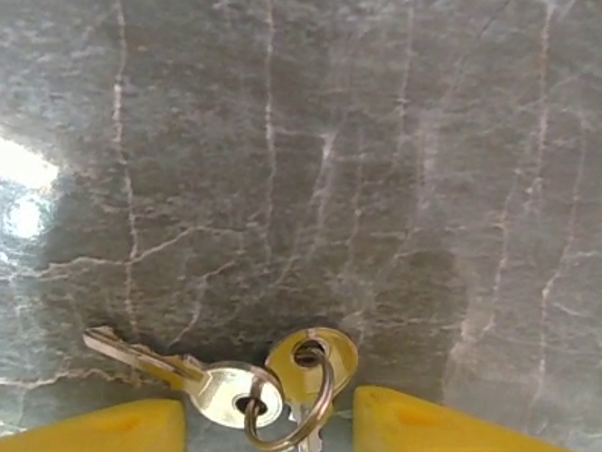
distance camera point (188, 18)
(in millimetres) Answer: 67 millimetres.
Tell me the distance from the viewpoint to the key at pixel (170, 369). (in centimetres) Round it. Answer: 9 centimetres.
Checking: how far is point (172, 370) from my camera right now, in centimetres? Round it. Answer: 9 centimetres.
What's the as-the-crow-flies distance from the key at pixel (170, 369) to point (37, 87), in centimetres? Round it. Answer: 4 centimetres.
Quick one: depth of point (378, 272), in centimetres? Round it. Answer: 8 centimetres.
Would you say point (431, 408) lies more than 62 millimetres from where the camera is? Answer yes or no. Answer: Yes.
